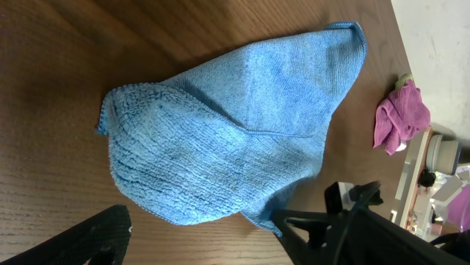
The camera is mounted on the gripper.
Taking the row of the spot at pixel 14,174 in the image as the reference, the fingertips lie below it.
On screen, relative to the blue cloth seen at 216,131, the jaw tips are lower.
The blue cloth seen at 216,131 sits 109 mm from the gripper's fingertips.
